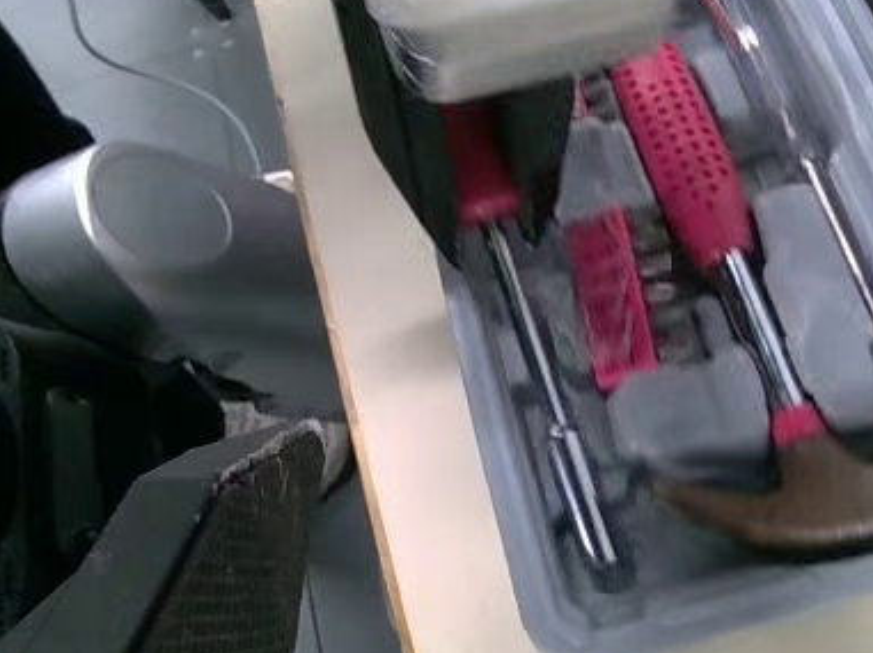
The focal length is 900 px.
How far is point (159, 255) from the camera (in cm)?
35.7
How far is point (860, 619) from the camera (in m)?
0.197
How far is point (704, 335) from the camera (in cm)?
22.7
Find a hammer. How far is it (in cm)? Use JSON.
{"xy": [835, 500], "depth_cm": 19.8}
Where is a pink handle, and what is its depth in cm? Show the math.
Location: (667, 115)
Edges: (649, 173), (723, 142)
Span in pixels = sqrt((723 - 649)**2 + (173 - 142)**2) = 80 px
Physical span ~ 2.1 cm
Depth = focal length * physical span / span in pixels = 900 * 2.1 / 80 = 23.6 cm
